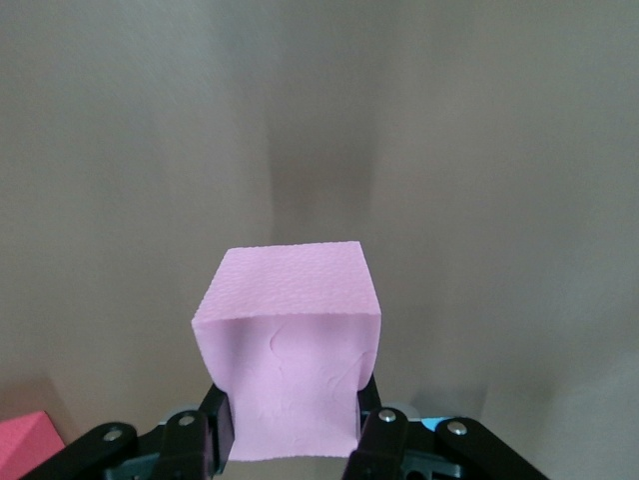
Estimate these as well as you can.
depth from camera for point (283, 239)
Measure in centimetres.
Close to 25.9cm.
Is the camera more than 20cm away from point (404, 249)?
Yes
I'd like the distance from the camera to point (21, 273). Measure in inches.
Somewhere near 9.7in.
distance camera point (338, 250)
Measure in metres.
Roughly 0.162m from the viewpoint.
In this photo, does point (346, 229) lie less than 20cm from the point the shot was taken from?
No
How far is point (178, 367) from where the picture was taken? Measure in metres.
Maybe 0.280m.
